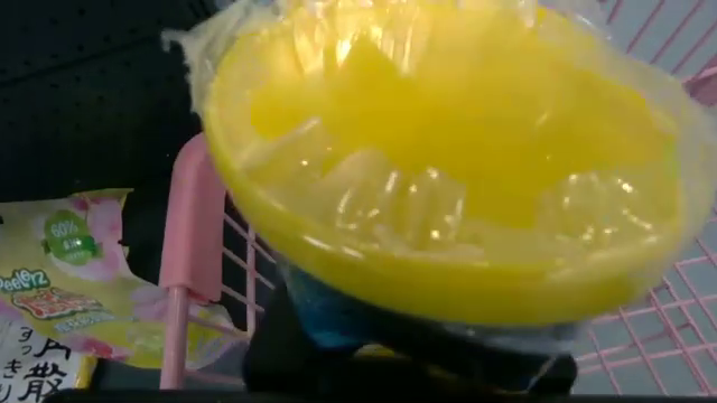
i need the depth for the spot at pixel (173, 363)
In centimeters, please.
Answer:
13 centimeters
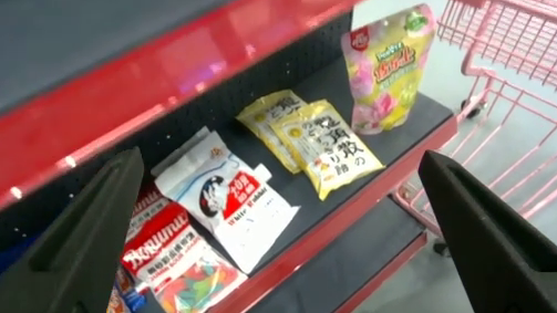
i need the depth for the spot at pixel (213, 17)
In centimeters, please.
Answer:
23 centimeters
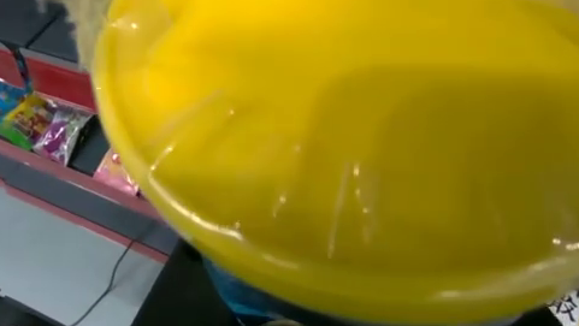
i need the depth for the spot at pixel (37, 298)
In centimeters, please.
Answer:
126 centimeters
